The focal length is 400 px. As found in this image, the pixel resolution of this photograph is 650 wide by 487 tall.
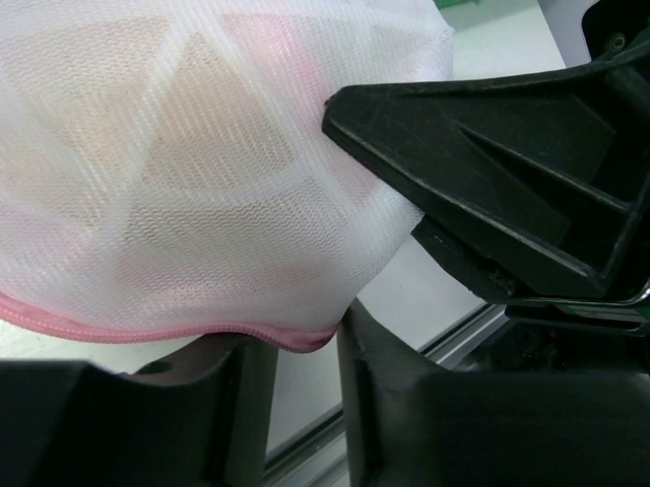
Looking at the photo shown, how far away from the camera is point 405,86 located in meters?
0.10

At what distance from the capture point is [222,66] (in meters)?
0.09

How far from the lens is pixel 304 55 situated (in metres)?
0.10

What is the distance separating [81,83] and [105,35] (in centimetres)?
1.2

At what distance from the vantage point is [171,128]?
86 millimetres

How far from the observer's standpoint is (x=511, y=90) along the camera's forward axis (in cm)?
10.5

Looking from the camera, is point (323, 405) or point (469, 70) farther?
point (469, 70)

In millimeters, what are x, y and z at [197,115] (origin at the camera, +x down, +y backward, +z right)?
(-29, -86, -27)

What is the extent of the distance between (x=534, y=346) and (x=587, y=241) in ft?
0.83

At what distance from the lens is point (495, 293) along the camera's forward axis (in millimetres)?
125

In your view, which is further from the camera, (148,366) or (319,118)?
(319,118)

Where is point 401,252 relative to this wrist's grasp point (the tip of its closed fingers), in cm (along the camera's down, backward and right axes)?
(-1.3, -13.8, 6.2)

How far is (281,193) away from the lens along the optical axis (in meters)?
0.09

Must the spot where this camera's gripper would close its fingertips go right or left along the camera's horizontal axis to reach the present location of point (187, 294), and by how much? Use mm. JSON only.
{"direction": "left", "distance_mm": 27}

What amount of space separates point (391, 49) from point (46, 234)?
9.6cm

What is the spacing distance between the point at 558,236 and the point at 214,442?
0.313 ft

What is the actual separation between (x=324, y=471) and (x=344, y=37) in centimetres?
21.9

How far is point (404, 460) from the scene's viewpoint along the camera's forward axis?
43mm

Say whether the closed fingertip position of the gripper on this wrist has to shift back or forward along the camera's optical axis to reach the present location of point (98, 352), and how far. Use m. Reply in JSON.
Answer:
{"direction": "forward", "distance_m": 0.033}

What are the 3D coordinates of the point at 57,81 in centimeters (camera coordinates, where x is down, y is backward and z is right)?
(-3.4, -8.2, -5.5)

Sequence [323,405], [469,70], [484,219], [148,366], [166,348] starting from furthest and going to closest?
[469,70] → [323,405] → [166,348] → [484,219] → [148,366]

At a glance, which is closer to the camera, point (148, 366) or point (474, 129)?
point (148, 366)

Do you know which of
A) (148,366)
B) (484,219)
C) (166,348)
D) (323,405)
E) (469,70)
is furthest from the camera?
(469,70)

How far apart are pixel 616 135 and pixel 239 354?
0.12 m

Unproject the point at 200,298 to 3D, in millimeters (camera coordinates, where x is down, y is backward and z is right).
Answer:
(13, -95, -29)

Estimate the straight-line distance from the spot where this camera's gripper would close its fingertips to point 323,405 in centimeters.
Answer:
11.2

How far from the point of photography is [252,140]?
0.09m
